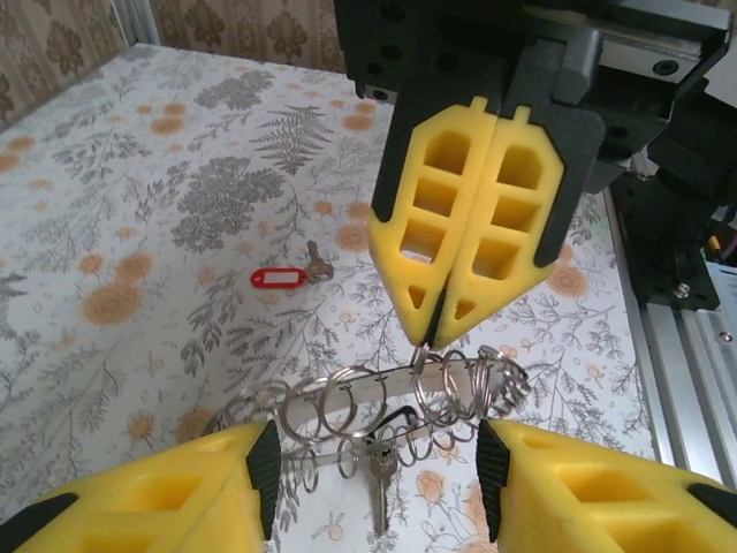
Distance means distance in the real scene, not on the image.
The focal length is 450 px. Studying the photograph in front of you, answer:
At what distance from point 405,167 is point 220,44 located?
0.78m

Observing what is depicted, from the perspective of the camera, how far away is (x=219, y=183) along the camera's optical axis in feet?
1.59

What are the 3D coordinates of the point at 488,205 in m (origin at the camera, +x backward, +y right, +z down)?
(-0.114, 0.030, -0.018)

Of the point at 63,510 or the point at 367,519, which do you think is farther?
the point at 367,519

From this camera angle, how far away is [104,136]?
532 millimetres

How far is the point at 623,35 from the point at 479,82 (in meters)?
0.04

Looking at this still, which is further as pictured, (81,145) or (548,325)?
(81,145)

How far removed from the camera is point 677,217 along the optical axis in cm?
42.0

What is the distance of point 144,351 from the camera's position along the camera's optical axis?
34.2 cm

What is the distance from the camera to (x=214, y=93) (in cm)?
61.6

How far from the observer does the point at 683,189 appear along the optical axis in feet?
1.33

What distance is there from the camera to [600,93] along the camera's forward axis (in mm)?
133

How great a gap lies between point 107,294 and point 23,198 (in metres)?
0.18

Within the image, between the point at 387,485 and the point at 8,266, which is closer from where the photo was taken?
the point at 387,485

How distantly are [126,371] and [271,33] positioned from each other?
0.60m

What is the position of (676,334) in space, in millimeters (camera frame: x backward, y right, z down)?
(-384, 263, 50)

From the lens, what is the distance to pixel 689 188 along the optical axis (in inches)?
15.78

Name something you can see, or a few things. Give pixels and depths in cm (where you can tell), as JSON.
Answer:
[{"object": "table", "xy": [150, 150], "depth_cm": 51.9}, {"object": "small silver key", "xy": [378, 499], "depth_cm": 27.9}, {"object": "keyring", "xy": [354, 403]}, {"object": "red-tagged key", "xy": [282, 277], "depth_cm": 39.8}]
